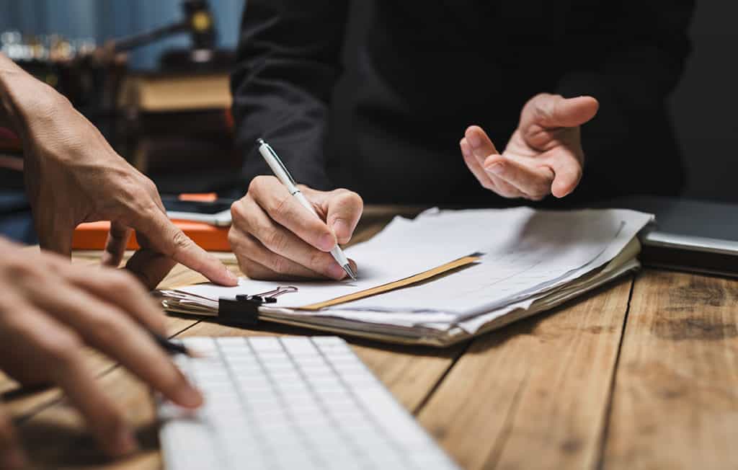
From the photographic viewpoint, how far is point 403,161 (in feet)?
4.44

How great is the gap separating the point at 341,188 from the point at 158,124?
1943 millimetres

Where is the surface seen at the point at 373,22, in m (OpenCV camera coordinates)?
(0.01, -0.44, 1.37)

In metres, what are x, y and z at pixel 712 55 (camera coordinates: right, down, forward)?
(1.04, -0.54, 1.99)

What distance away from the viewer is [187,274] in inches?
30.9

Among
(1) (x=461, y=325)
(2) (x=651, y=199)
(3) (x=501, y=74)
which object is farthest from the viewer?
(3) (x=501, y=74)

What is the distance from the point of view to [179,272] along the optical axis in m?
0.79

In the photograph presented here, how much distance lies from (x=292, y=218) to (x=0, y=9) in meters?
3.08

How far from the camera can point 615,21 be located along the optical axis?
3.90ft

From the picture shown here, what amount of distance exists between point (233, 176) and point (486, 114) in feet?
5.19

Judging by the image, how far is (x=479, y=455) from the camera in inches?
14.2

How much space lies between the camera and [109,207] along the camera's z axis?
0.67 m

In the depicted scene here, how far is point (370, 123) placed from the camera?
1384 mm

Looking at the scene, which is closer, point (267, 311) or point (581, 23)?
point (267, 311)

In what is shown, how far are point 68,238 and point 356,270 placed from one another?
300mm

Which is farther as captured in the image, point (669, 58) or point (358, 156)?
point (358, 156)

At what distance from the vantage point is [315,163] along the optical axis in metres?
0.96

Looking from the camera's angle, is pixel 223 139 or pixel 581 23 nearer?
pixel 581 23

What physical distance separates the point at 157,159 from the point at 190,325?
2165 millimetres

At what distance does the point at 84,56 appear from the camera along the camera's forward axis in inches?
102

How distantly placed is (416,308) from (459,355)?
5cm

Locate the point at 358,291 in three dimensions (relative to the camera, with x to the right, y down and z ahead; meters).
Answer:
(-0.01, 0.05, 0.61)

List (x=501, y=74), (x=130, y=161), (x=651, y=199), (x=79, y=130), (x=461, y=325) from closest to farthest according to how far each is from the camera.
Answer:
(x=461, y=325) < (x=79, y=130) < (x=651, y=199) < (x=501, y=74) < (x=130, y=161)
